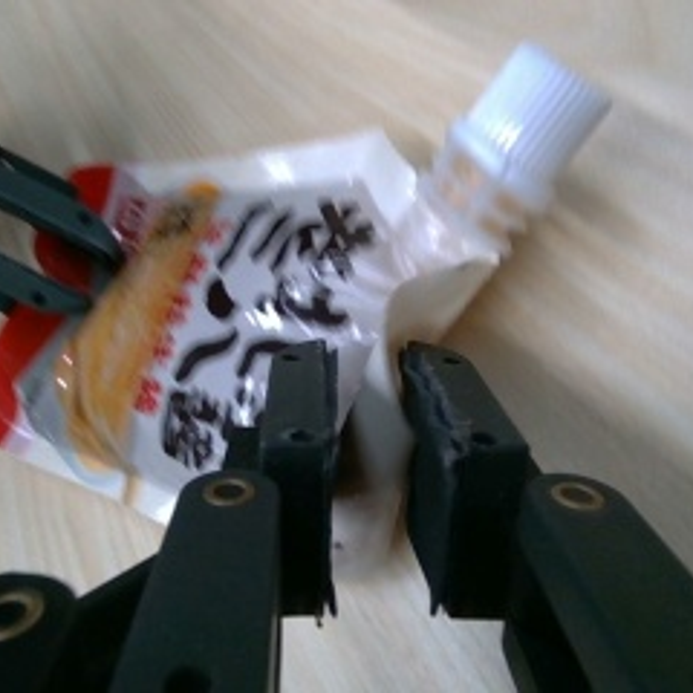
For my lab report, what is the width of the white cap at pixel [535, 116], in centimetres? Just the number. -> 1.7
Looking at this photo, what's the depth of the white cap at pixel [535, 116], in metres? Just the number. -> 0.099
